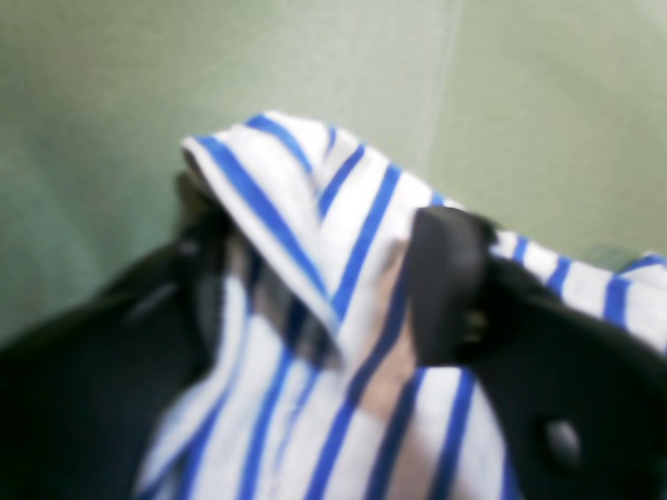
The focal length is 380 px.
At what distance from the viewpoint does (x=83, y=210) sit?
0.381 feet

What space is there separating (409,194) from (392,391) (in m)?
0.063

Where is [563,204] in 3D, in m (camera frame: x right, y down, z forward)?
(0.099, -0.020, 0.164)

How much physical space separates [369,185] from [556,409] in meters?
0.080

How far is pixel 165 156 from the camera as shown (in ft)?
0.412

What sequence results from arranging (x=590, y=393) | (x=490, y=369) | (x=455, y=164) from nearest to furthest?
(x=590, y=393) → (x=490, y=369) → (x=455, y=164)

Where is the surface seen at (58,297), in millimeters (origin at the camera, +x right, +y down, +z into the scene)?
(-81, 14, 110)

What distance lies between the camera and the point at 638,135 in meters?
0.184

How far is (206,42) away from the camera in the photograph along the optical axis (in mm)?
138

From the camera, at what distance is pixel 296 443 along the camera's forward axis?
103 mm

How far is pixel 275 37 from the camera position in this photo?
0.145m

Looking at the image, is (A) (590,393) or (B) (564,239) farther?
(B) (564,239)

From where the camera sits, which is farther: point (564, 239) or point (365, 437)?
point (564, 239)

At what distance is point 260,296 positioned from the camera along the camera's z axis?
0.108 meters

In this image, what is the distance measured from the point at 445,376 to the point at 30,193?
0.462 ft

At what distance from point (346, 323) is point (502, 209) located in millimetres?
88

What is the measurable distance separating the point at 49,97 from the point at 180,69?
43 millimetres

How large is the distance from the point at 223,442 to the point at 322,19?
155 millimetres

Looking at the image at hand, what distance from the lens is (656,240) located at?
17.3 cm

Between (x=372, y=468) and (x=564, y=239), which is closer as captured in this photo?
(x=372, y=468)

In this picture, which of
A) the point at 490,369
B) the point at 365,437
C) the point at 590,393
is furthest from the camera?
the point at 365,437

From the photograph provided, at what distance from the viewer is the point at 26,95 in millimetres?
119

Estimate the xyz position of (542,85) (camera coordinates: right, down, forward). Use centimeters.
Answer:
(9.6, -7.6, 17.5)
